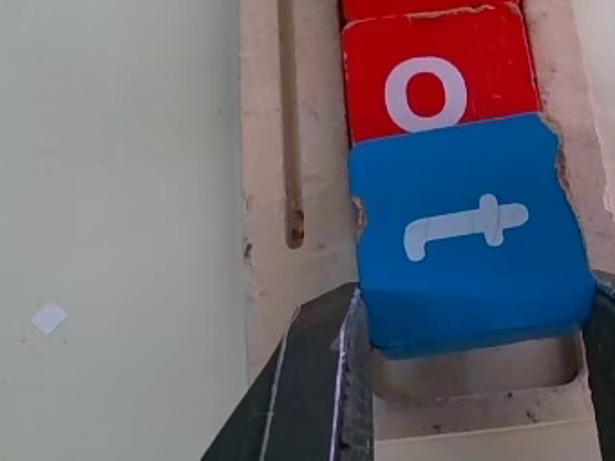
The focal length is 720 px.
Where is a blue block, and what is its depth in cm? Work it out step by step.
Location: (471, 254)
Endpoints: (359, 254), (575, 219)
Apparent span = √((575 - 359)² + (254 - 219)²) = 219 px
True span ≈ 3.0 cm
Depth = focal length × true span / apparent span = 720 × 3.0 / 219 = 9.9 cm
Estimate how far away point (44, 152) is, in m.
0.135
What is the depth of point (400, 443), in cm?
11.1
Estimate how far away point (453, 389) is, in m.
0.103
